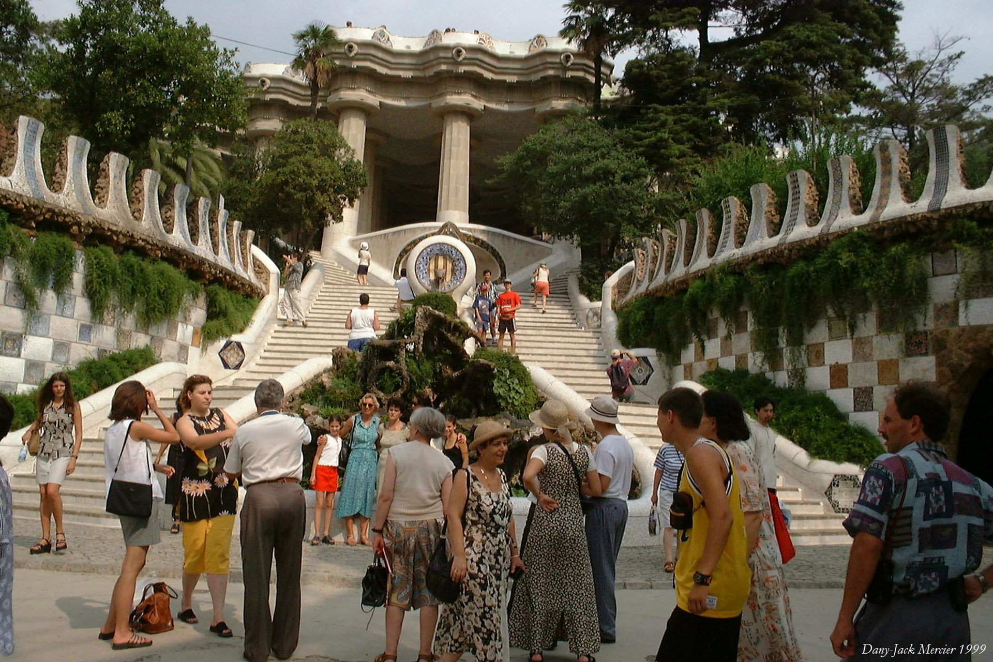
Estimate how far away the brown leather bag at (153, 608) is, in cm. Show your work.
Endpoints: (153, 582), (153, 634)
True span ≈ 31.2 cm
Span in pixels = 634 - 582 = 52 px
Focal length ≈ 810 px
Distance = focal length × true span / span in pixels = 810 × 31.2 / 52 = 486.0 cm
